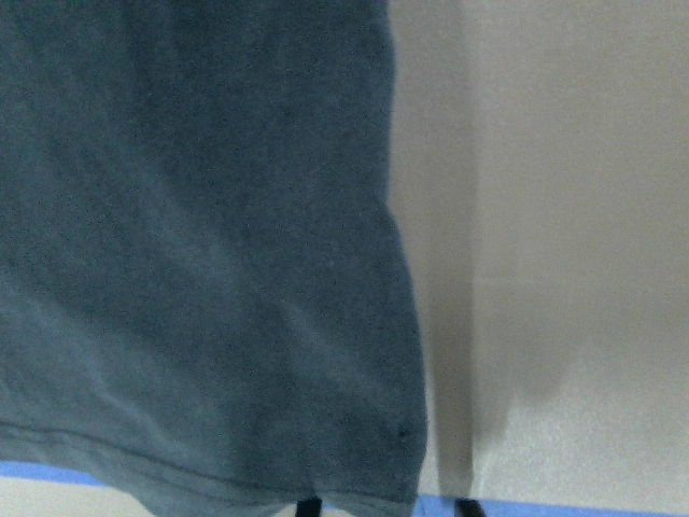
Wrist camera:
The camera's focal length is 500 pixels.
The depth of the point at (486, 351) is 13.4 centimeters.
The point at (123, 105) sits 12.2 centimeters from the camera.
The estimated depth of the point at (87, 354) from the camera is 14.8 centimeters.
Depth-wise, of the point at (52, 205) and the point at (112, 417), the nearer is the point at (52, 205).
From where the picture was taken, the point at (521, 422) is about 14.1 centimeters away.
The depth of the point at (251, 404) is 14.7 centimeters.
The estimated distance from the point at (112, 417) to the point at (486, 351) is 11.7 centimeters.
